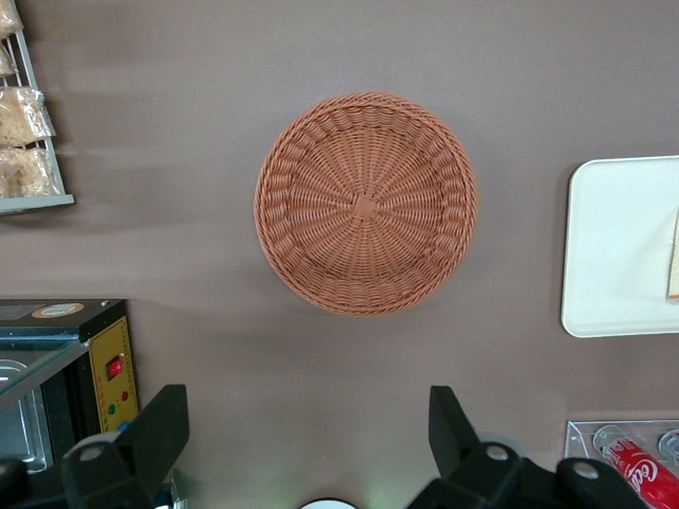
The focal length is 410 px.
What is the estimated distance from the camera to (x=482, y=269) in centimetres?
61.5

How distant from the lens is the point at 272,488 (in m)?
0.697

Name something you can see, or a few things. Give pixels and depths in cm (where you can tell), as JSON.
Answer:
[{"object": "tray", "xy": [621, 244], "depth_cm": 60.3}, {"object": "basket", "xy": [366, 203], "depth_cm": 58.2}, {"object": "sandwich", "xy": [674, 260]}]

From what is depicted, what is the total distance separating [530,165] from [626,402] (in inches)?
16.40

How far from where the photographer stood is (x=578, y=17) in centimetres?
54.3

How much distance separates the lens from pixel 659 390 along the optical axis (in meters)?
0.654

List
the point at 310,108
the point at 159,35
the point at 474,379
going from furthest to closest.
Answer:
1. the point at 474,379
2. the point at 159,35
3. the point at 310,108

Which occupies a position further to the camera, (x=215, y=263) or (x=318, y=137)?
(x=215, y=263)

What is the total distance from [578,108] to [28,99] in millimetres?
737

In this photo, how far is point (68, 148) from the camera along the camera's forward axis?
582 millimetres

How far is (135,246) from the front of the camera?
61.2 cm

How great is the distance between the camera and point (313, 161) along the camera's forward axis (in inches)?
22.45

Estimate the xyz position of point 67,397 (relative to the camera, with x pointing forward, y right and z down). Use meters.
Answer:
(0.521, -0.350, 0.175)

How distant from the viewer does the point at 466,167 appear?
20.63 inches

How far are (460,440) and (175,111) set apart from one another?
588 mm

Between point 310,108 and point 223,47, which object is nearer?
point 310,108

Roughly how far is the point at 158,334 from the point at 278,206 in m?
0.285

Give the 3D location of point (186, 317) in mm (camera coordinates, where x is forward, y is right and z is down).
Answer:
(635, -241, 89)
